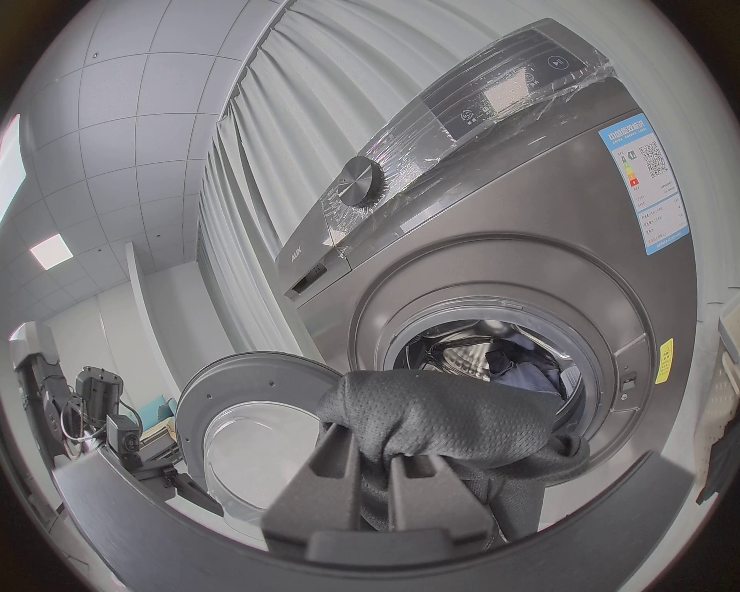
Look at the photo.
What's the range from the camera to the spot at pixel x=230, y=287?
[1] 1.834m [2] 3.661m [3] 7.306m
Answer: [1] 1.834m
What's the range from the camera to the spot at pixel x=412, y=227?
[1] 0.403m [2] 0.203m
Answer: [2] 0.203m
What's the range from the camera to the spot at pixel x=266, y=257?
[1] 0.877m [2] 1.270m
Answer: [2] 1.270m
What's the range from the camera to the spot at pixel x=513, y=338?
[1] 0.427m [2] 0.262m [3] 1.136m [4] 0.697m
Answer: [1] 0.427m
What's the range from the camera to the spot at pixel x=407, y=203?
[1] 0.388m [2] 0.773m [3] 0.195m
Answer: [3] 0.195m
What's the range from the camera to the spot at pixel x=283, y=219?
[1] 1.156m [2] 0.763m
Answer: [1] 1.156m
